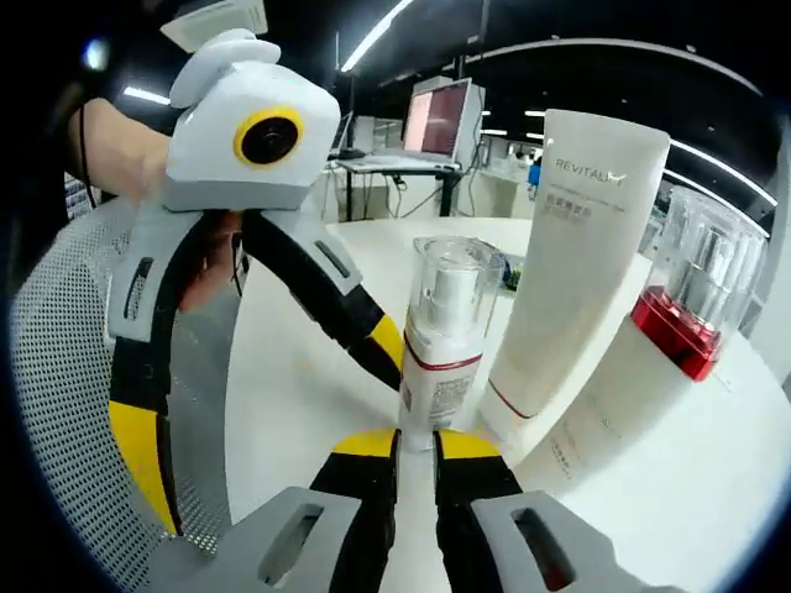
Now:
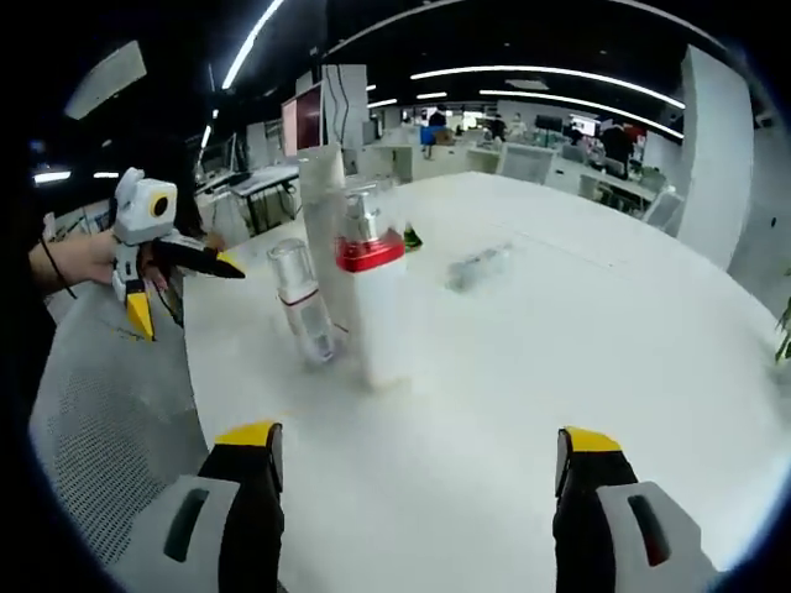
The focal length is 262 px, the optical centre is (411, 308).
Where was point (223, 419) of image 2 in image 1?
[264, 474]
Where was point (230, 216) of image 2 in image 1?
[324, 194]
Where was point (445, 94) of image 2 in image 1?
hidden
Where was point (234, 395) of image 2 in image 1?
[292, 444]
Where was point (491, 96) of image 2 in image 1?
hidden
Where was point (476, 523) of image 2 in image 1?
out of view
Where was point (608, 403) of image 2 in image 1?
out of view
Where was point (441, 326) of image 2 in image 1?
hidden
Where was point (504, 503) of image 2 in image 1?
out of view
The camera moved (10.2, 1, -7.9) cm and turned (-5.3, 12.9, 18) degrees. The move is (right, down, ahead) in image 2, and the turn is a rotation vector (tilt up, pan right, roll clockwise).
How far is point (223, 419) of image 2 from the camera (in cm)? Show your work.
Same point in image 1: (264, 474)
Lens distortion: too large to triangulate
Estimated depth: about 18.5 cm
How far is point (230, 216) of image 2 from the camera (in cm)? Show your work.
Same point in image 1: (324, 194)
Lens distortion: too large to triangulate
Estimated depth: about 136.4 cm
